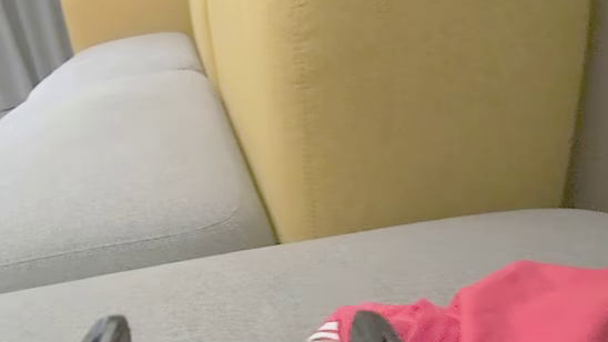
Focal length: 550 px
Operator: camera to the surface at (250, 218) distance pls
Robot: Approx. 0.672 meters
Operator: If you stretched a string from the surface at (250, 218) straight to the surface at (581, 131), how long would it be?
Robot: Approx. 0.369 meters
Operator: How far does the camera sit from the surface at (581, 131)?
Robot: Approx. 0.631 meters
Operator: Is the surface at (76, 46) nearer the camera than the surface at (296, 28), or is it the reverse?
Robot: The surface at (296, 28)
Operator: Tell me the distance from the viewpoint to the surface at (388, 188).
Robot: Approx. 0.587 meters
